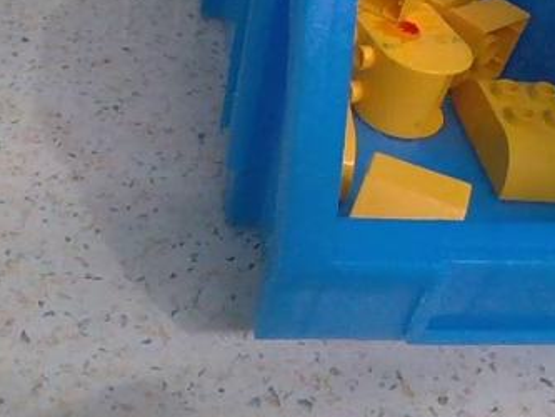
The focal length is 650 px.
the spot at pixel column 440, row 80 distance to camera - 255 millimeters
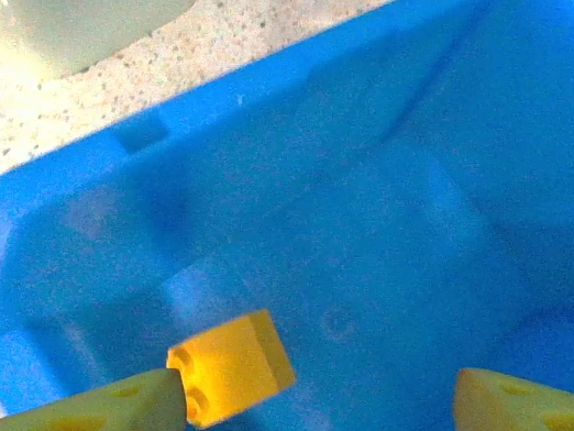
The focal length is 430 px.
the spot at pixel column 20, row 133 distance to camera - 211 millimeters
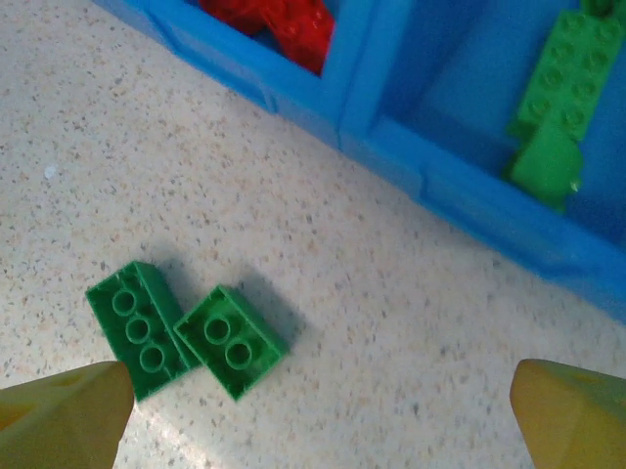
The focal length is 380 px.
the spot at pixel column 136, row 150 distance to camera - 231 millimeters
